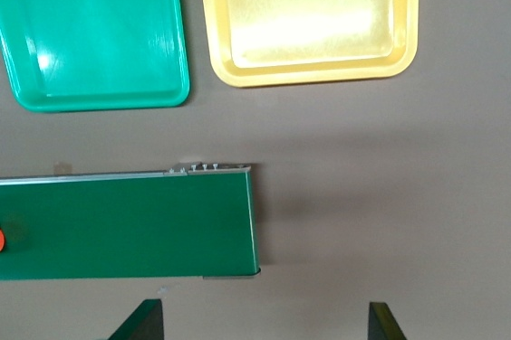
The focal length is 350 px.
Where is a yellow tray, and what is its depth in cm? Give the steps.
Location: (288, 23)
Opposite edges: (207, 25), (417, 25)
Apparent span = 417 - 207 = 210 px
True span ~ 26.5 cm
Depth = focal length * true span / apparent span = 350 * 26.5 / 210 = 44.2 cm
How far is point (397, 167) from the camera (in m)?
0.511
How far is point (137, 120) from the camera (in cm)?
51.2
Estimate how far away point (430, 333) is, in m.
0.587
